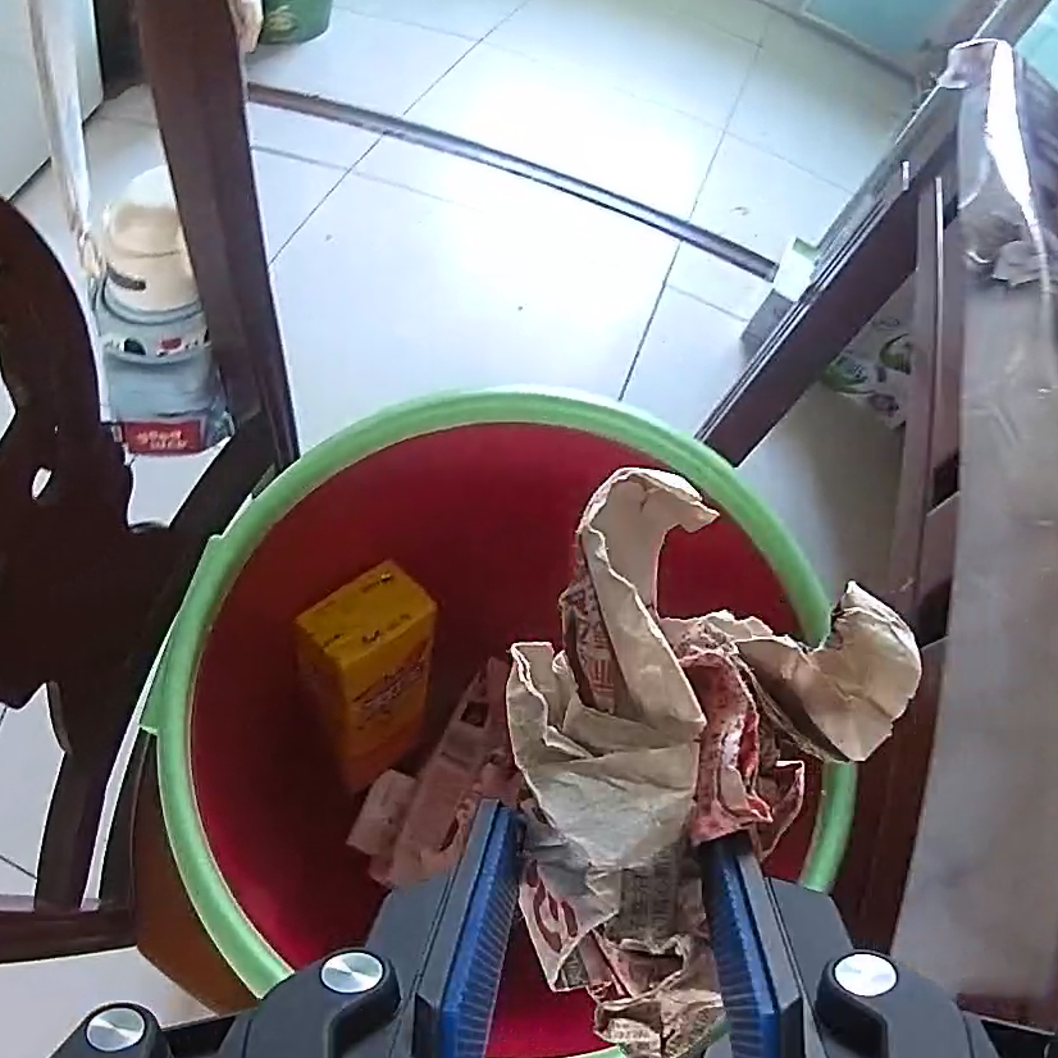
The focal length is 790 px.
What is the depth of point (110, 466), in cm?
30.1
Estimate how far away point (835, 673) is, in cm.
12.4
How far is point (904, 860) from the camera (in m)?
0.229
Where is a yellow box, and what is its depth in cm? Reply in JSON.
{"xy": [363, 646], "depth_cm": 32.4}
